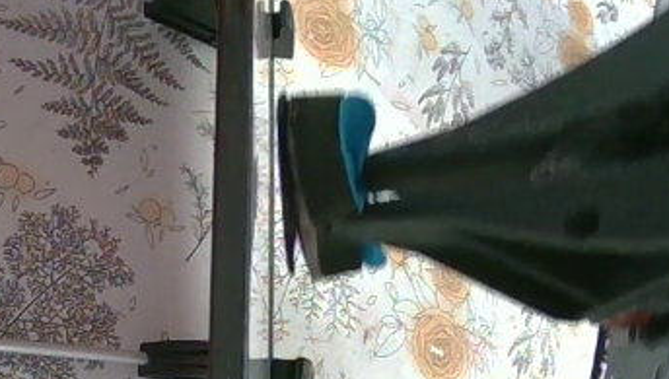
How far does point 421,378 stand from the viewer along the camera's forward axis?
39.7 centimetres

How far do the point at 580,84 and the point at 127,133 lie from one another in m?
0.190

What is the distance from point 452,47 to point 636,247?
1.064 ft

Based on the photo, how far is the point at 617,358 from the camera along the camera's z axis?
1.638 ft

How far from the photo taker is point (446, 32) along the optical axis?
50.3 cm

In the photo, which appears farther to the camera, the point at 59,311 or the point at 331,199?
the point at 59,311

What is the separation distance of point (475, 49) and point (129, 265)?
0.908ft

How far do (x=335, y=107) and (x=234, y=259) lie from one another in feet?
0.382

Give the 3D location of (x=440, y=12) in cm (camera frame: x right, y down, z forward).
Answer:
(5.9, -10.0, 50.6)

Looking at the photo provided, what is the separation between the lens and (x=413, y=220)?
232 millimetres

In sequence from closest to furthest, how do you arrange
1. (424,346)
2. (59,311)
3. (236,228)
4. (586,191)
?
(236,228)
(586,191)
(59,311)
(424,346)

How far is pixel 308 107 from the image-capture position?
22.9 centimetres

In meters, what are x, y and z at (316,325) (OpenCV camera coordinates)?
(-0.009, 0.060, 0.367)

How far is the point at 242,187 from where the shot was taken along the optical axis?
12.2 cm

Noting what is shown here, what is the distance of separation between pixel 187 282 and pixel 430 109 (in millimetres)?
193

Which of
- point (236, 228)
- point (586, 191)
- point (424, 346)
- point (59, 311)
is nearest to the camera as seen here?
point (236, 228)

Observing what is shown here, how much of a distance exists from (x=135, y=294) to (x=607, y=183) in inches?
7.31

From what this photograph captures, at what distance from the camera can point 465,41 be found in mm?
513

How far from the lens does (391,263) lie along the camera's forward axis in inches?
16.15

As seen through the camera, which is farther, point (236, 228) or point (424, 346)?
point (424, 346)

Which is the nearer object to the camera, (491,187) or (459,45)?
(491,187)

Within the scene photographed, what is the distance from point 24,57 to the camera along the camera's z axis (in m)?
0.323

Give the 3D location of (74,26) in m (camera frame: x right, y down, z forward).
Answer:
(-0.106, -0.066, 0.342)
